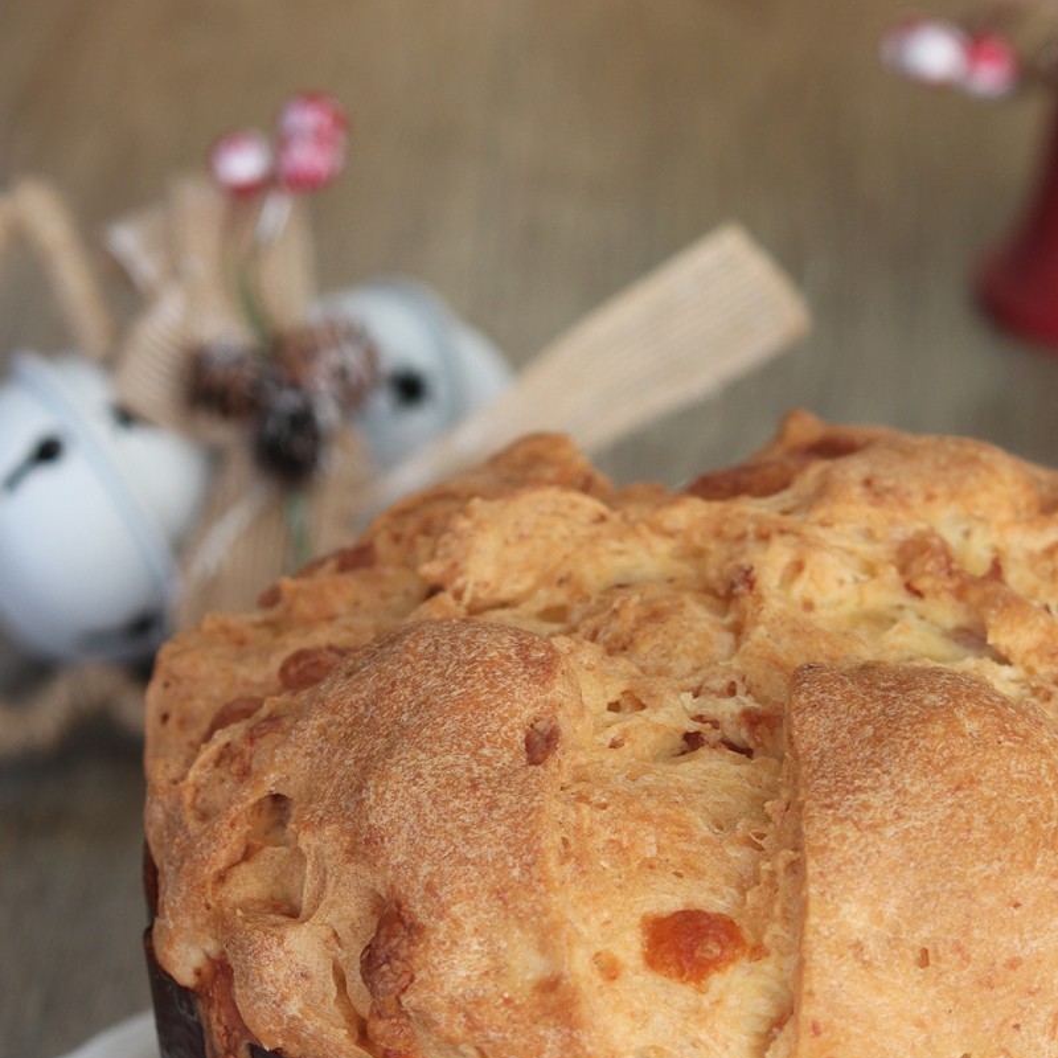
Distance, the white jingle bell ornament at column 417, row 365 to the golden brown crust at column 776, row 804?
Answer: About 234mm
